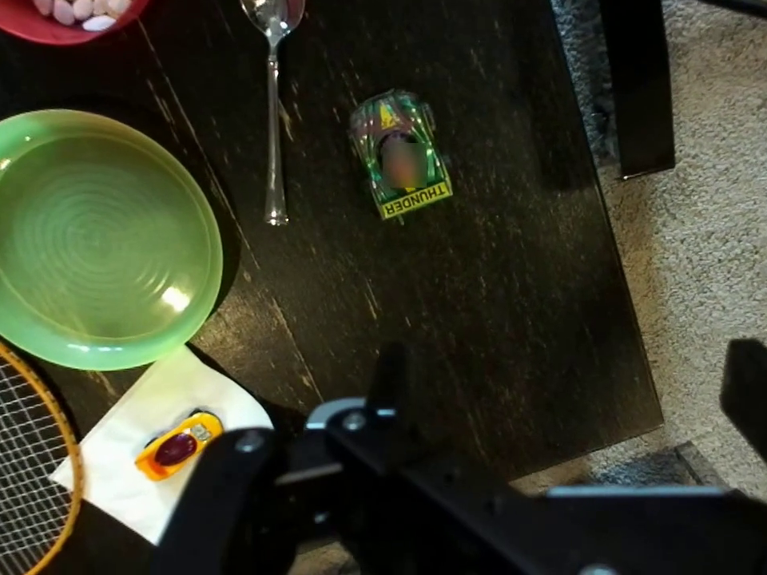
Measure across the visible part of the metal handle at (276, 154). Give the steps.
True size ≈ 11.6 cm
Edge pixels: (276, 56), (276, 224)
Apparent size = 224 - 56 = 168 px
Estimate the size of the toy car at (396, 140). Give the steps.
True size ≈ 8.2 cm
Edge pixels: (379, 94), (421, 206)
Apparent size = √((421 - 379)² + (206 - 94)²) = 120 px
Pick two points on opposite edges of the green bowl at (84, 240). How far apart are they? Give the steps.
True size ≈ 18.7 cm
Edge pixels: (83, 113), (83, 368)
Apparent size = 368 - 113 = 255 px
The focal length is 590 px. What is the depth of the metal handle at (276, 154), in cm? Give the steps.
Distance from the camera = focal length × true size / apparent size = 590 × 11.6 / 168 = 40.7 cm
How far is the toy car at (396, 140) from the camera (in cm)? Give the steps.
Distance from the camera = focal length × true size / apparent size = 590 × 8.2 / 120 = 40.3 cm
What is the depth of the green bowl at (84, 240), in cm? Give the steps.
Distance from the camera = focal length × true size / apparent size = 590 × 18.7 / 255 = 43.3 cm
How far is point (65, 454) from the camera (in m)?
0.47
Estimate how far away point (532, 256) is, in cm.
45.6
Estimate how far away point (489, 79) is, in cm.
41.8
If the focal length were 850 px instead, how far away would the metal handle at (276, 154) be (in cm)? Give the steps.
Distance from the camera = focal length × true size / apparent size = 850 × 11.6 / 168 = 58.7 cm
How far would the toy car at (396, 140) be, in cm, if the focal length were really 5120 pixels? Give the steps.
Distance from the camera = focal length × true size / apparent size = 5120 × 8.2 / 120 = 349.9 cm
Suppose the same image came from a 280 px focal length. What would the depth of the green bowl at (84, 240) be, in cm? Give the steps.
Distance from the camera = focal length × true size / apparent size = 280 × 18.7 / 255 = 20.5 cm
